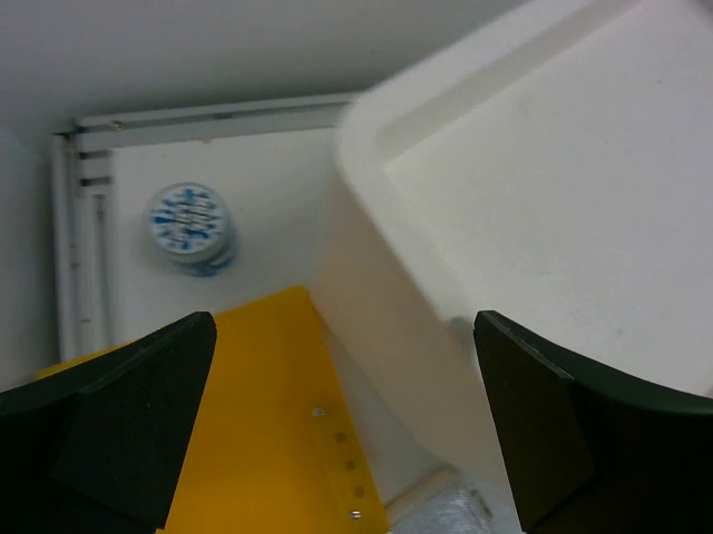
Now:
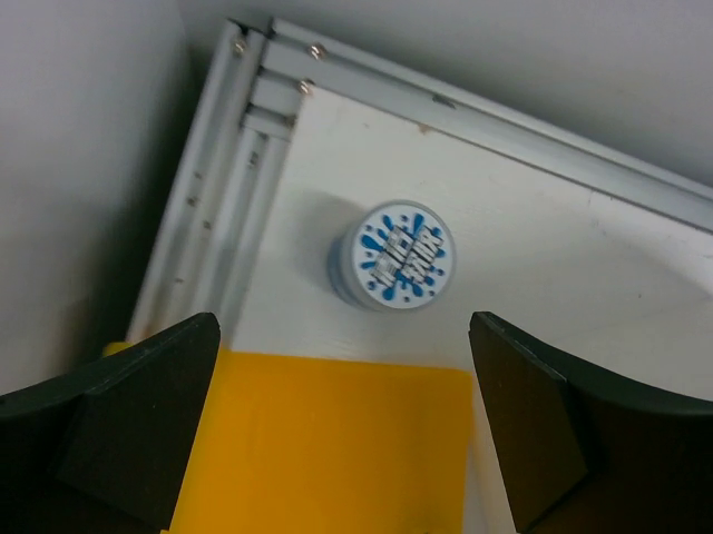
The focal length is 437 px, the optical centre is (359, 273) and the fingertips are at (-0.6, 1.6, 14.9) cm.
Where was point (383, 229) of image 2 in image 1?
[165, 208]
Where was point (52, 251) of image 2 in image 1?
out of view
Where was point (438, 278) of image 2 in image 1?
[218, 222]
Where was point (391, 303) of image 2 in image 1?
[189, 250]
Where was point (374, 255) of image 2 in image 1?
[167, 226]
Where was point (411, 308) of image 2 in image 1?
[207, 249]
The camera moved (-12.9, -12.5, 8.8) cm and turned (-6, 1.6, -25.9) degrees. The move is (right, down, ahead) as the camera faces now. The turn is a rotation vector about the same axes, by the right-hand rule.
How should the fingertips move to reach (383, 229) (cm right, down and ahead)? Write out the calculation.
Same point in image 1: (165, 208)
Lens distortion: small
With the camera's turn undone = (165, 208) rotated by (6, -1.6, 25.9) degrees = (205, 75)
Shift in x = 205 − 383 = -178 px
Pixels from centre = 205 − 359 = -154 px
Depth = (focal length × move right − pixels from centre × move ahead) ÷ shift = (437 × (-12.9) − (-154) × 8.8) ÷ (-178) = (-5637.3 − (-1355.2)) ÷ (-178) = -4282.1 ÷ (-178) = 24.1 cm
Right of the camera = (x − centre x) × depth ÷ focal length = (383 − 359) × 24.1 ÷ 437 = 1.3 cm
Down from the camera = (y − centre y) × depth ÷ focal length = (229 − 273) × 24.1 ÷ 437 = -2.4 cm
Offset = (right, down, depth) − fingertips = (1.3, -2.4, 24.1) − (-0.6, 1.6, 14.9) = (1.9, -4.0, 9.2) cm
Is that point where the fingertips would close? no
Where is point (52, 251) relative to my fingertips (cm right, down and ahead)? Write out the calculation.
Same point in image 1: out of view, so can't triangulate
Depth by eye ≈ 25.6 cm
Right of the camera ≈ -18.2 cm
Down from the camera ≈ -1.3 cm
Offset = (right, down, depth) − fingertips = (-18.2, -1.3, 25.6) − (-0.6, 1.6, 14.9) = (-17.6, -2.9, 10.7) cm
Is that point where the fingertips would close? no
